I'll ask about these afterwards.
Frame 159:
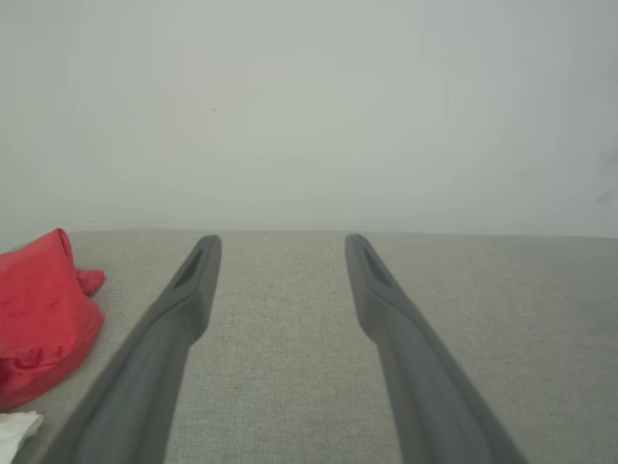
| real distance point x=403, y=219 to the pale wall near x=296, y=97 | 33.9 cm |
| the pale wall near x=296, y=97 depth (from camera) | 56.1 cm |
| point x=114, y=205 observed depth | 61.1 cm |
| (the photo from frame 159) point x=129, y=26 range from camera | 48.2 cm |
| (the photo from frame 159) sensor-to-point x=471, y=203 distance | 69.7 cm |
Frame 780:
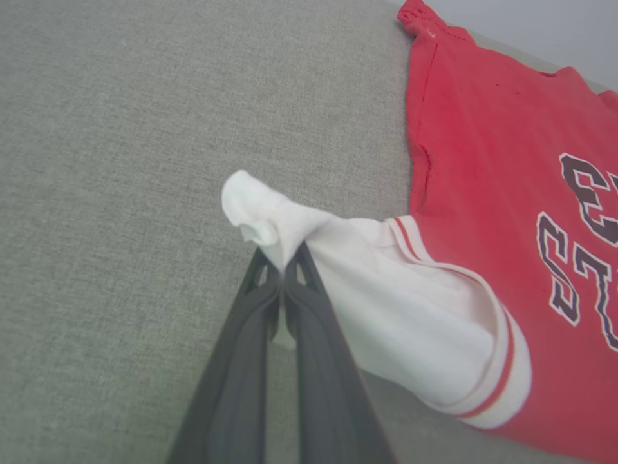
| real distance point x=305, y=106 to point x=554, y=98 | 25.4 cm |
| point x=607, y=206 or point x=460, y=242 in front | point x=460, y=242 |
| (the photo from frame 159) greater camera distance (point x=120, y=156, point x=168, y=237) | point x=120, y=156 |
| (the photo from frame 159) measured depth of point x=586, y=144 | 66.5 cm |
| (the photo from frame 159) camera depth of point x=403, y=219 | 69.6 cm |
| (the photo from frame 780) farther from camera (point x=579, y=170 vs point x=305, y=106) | point x=579, y=170 |
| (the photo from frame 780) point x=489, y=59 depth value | 30.8 cm |
